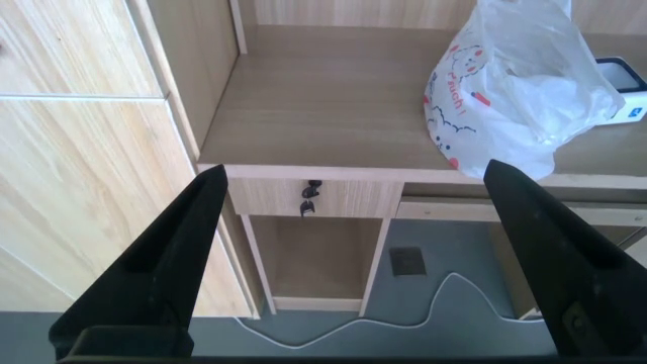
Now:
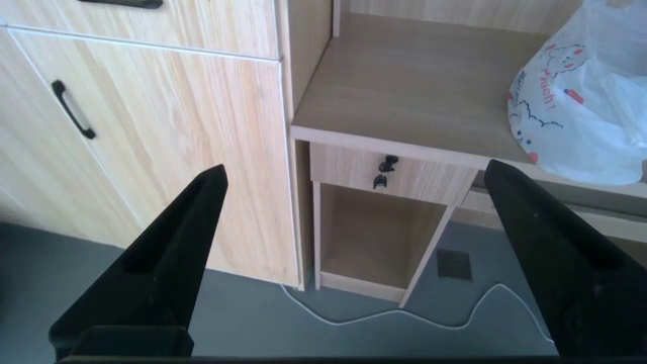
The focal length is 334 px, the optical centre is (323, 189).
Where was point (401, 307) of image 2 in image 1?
[362, 316]
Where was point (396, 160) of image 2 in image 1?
[320, 183]
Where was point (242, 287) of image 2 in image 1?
[192, 328]
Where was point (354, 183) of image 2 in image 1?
[282, 211]
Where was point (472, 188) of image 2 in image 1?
[403, 199]
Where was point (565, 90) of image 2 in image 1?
[472, 93]
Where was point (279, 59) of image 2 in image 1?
[164, 96]
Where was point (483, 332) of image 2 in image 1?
[443, 324]
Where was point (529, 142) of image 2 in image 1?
[448, 147]
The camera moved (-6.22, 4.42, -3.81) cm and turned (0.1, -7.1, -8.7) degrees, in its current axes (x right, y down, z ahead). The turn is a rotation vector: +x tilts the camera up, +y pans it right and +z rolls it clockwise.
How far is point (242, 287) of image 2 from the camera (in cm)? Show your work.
Match in image 1: (192, 328)
Lens distortion: small
With the camera's turn undone = (192, 328) rotated by (-0.1, 7.1, 8.7) degrees = (219, 305)
Shift in x = 219 − 242 = -23 px
Pixels from centre = 219 − 323 = -104 px
Depth = (focal length × move right − pixels from centre × move ahead) / shift = (334 × (-6.22) − (-104) × (-3.81)) / (-23) = (-2077.48 − 396.24) / (-23) = -2473.72 / (-23) = 107.6 cm
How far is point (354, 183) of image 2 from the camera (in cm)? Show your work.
Match in image 1: (282, 211)
Lens distortion: small
With the camera's turn undone = (282, 211) rotated by (-0.1, 7.1, 8.7) degrees = (321, 208)
Shift in x = 321 − 354 = -33 px
Pixels from centre = 321 − 323 = -2 px
Depth = (focal length × move right − pixels from centre × move ahead) / shift = (334 × (-6.22) − (-2) × (-3.81)) / (-33) = (-2077.48 − 7.62) / (-33) = -2085.1 / (-33) = 63.2 cm
